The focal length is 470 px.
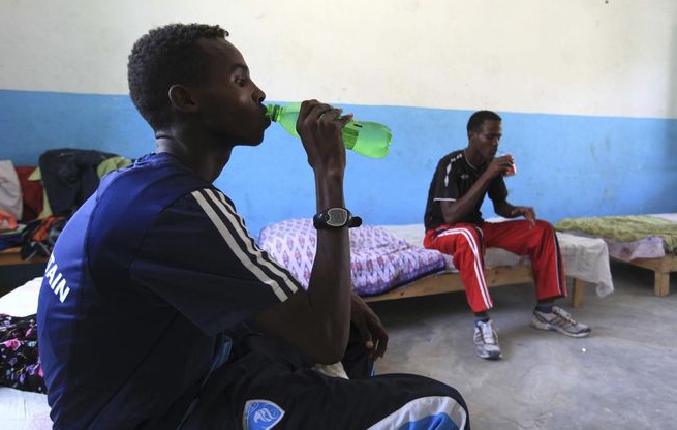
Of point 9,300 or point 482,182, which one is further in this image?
point 482,182

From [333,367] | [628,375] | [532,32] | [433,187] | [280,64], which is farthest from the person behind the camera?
[532,32]

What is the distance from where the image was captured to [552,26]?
3772mm

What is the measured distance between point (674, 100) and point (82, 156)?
16.1 ft

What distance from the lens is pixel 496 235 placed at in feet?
7.89

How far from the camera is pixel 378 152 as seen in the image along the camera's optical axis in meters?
1.41

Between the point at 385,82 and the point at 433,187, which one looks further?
the point at 385,82

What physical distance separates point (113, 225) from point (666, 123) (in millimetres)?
5018

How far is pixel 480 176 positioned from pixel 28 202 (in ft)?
8.07

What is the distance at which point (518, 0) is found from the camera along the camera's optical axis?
3637 millimetres

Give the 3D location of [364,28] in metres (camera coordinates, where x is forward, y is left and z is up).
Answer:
(3.25, -0.18, 1.30)

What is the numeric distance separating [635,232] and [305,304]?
119 inches

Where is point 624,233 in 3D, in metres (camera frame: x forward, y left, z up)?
(3.03, -1.85, -0.12)

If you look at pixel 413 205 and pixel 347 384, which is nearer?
pixel 347 384

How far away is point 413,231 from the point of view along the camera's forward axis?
3.08 m

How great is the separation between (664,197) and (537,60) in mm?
1915

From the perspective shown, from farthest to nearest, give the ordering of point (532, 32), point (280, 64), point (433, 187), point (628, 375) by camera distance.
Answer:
1. point (532, 32)
2. point (280, 64)
3. point (433, 187)
4. point (628, 375)

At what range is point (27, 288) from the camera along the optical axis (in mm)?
1733

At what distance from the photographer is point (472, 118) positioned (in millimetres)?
2407

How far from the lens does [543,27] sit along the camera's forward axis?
3743 mm

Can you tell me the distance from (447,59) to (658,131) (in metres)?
2.29

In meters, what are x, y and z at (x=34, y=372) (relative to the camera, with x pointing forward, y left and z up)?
(1.10, 0.71, -0.37)

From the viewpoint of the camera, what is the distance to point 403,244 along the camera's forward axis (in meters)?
2.54
